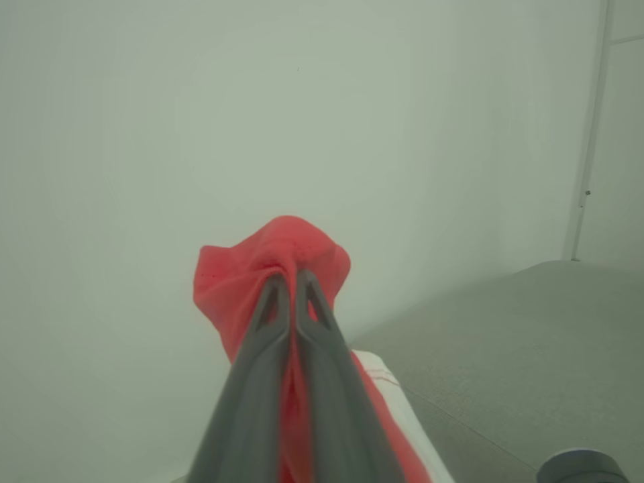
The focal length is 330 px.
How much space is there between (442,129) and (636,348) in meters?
0.650

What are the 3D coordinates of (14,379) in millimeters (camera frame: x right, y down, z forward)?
(-479, 215, 451)

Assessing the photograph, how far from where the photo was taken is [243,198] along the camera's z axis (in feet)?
2.084

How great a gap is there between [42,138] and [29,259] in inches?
7.02

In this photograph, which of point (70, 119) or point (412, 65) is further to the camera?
point (412, 65)

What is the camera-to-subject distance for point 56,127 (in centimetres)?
44.0

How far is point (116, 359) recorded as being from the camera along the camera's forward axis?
0.543 m

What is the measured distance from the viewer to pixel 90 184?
0.477m

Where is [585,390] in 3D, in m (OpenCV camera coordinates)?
(0.419, 0.236, 0.518)

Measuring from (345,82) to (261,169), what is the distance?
26.8 cm

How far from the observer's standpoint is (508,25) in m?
0.994

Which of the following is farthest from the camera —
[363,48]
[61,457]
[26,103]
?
[363,48]

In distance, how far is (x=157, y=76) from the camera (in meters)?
0.508

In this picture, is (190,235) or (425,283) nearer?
(190,235)

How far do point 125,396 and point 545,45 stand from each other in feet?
5.220

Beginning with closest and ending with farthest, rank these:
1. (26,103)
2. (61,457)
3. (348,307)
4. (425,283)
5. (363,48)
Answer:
(26,103) → (61,457) → (363,48) → (348,307) → (425,283)

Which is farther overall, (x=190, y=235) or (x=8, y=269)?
(x=190, y=235)

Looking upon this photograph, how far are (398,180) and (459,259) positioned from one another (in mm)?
437

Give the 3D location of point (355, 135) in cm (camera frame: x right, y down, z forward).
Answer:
(7.6, -24.1, 75.9)

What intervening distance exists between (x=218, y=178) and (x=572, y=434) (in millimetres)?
671

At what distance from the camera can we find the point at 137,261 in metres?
0.538

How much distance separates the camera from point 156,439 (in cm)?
61.5

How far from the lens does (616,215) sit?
1198mm
